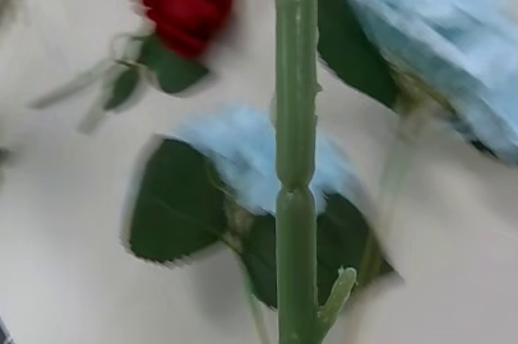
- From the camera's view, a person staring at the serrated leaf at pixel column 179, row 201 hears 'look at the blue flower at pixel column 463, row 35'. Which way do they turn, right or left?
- Right.
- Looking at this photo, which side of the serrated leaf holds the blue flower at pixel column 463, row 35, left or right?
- Right.
